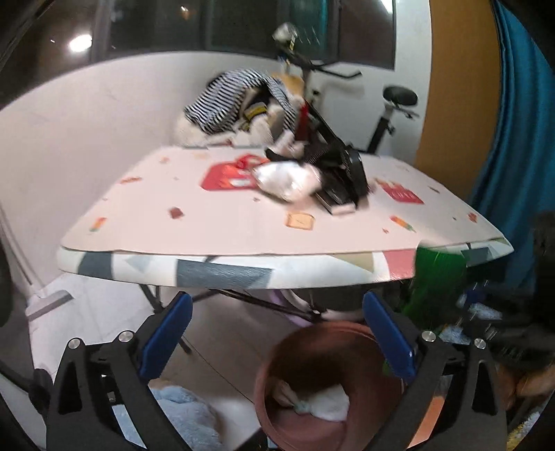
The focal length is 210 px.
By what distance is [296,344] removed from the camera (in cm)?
33.7

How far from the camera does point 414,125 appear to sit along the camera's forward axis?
102.0cm

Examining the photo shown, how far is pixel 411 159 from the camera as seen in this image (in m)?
1.137

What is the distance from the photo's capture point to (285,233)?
29.5 cm

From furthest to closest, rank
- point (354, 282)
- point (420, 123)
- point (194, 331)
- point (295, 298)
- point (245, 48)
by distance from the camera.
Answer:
point (245, 48), point (420, 123), point (194, 331), point (295, 298), point (354, 282)

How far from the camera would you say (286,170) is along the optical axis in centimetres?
35.4

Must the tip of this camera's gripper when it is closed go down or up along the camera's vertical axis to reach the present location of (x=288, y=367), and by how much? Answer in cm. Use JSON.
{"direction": "down", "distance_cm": 26.0}

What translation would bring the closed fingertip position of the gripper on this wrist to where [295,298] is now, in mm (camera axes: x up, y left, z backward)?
(-143, -53, -412)

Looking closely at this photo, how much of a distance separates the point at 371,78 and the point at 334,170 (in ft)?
4.160

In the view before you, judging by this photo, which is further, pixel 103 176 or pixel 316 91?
pixel 316 91

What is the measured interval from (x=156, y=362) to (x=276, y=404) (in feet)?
1.534

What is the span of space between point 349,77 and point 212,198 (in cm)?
135.1

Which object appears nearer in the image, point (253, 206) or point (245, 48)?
point (253, 206)

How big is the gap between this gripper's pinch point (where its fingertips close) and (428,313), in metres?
0.128

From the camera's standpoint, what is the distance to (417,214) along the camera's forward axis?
362mm

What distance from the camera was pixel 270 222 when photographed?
0.315m

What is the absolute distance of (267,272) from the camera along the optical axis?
0.243 meters

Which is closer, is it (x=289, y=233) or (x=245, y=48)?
(x=289, y=233)

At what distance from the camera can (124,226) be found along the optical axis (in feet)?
0.951

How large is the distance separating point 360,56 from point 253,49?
0.855 metres

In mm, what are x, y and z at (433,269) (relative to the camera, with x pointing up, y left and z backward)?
(-31, -126, -135)

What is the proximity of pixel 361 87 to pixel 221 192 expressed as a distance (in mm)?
1359

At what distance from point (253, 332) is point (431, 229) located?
2.017 feet

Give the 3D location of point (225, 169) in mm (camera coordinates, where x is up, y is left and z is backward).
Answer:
(148, 122, -491)

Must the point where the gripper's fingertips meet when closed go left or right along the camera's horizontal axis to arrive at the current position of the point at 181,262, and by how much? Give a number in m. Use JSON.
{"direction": "left", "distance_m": 0.116}

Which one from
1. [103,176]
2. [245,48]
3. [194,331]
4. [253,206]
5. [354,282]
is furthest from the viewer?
[245,48]

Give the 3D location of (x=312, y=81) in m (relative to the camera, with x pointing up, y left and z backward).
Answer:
(1.143, -0.277, -1.329)
